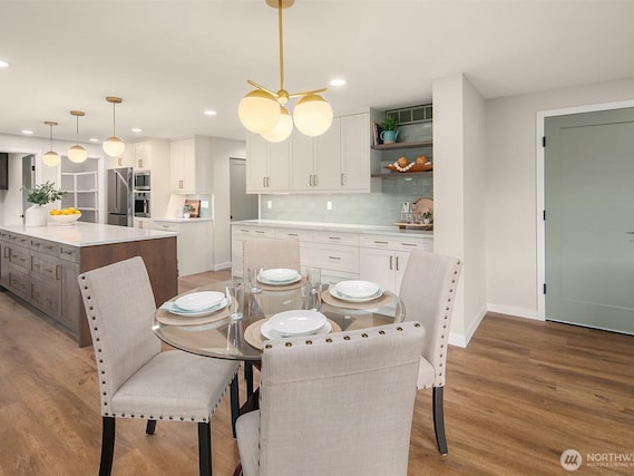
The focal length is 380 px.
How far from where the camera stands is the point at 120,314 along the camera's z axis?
1720mm

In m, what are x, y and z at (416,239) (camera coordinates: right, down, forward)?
(0.96, 0.01, 3.76)

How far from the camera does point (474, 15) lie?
88.8 inches

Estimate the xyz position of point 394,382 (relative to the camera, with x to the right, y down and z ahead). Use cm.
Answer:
(20, 38, 102)

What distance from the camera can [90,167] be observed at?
7.46 m

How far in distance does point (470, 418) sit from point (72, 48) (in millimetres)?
3553

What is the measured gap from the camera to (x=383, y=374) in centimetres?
99

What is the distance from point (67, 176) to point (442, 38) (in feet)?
26.5

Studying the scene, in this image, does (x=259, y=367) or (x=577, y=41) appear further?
(x=577, y=41)

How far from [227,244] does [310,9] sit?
5.11 meters

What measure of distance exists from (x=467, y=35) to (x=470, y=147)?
3.92ft

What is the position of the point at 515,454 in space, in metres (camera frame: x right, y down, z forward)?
(1.00, 1.09, 1.96)

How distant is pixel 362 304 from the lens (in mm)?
1947

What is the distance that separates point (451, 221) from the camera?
3370 mm

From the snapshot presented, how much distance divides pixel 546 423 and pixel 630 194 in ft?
8.01

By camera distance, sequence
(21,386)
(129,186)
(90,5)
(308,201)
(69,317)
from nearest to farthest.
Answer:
(90,5)
(21,386)
(69,317)
(308,201)
(129,186)

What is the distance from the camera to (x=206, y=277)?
6.10 meters

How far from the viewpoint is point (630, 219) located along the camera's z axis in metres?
3.53

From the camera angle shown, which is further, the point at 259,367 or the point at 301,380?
the point at 259,367

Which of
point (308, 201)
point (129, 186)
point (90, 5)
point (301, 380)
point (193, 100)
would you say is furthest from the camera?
point (129, 186)

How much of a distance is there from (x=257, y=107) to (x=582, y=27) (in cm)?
219

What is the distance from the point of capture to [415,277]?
2249 mm

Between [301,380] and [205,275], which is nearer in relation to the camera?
[301,380]
